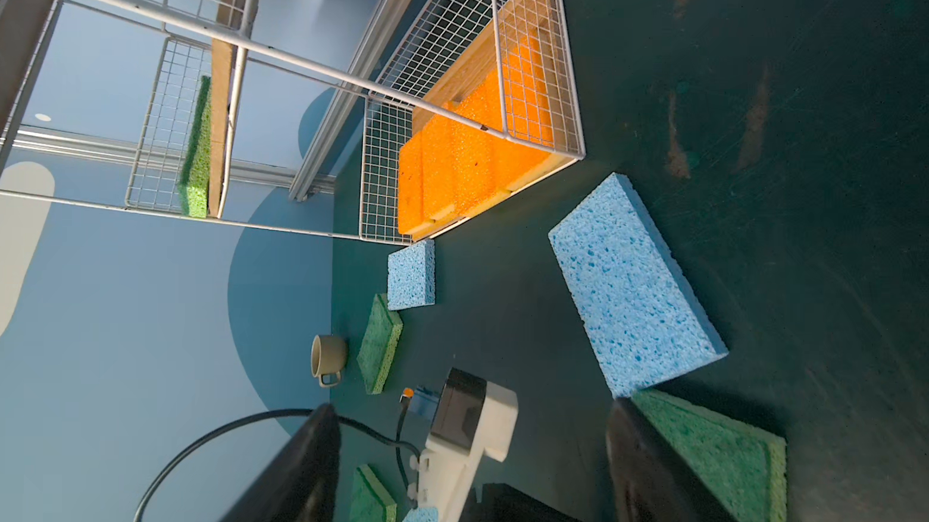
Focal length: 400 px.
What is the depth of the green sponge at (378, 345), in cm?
61.7
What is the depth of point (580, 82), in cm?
33.3
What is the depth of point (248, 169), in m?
0.917
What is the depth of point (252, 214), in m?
0.933
